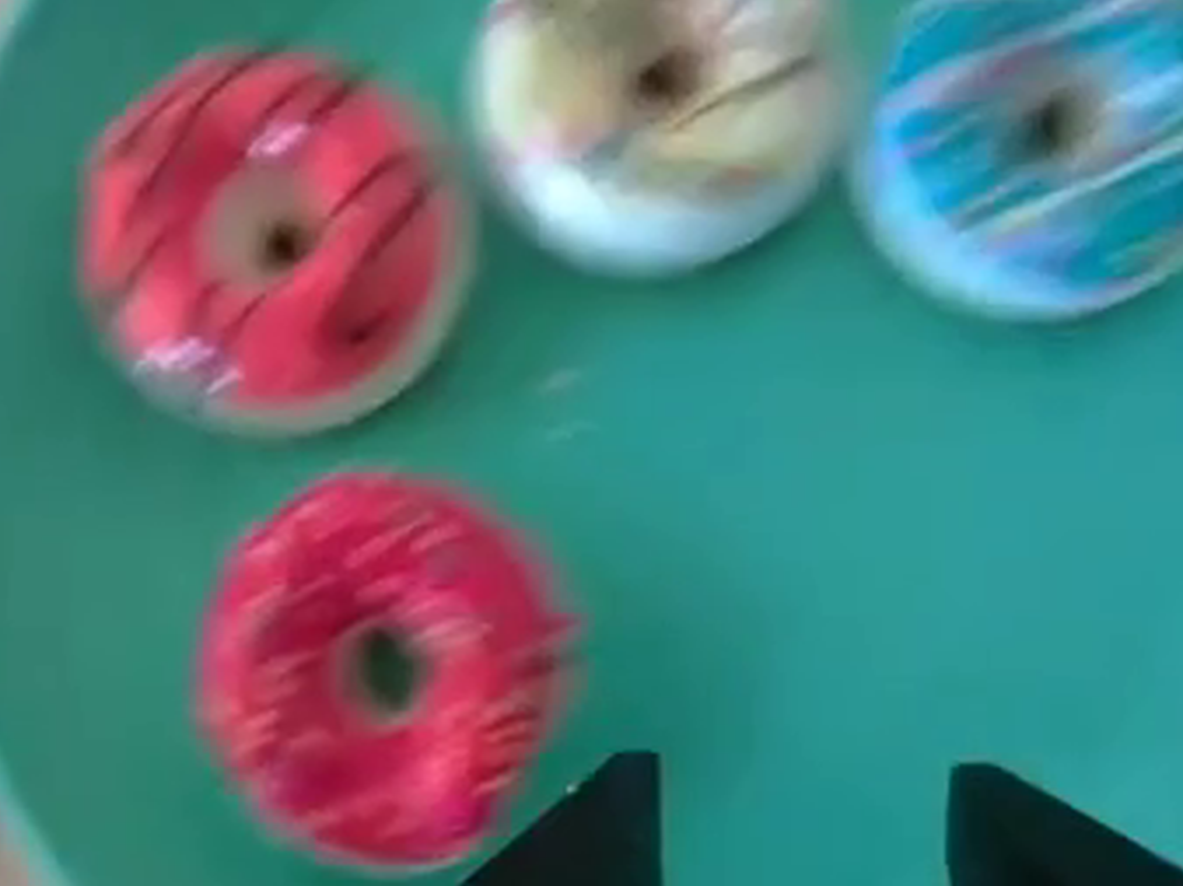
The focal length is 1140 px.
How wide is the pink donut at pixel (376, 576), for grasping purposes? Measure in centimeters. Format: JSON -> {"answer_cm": 4.4}
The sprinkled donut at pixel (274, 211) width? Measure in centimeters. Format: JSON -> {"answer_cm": 4.8}
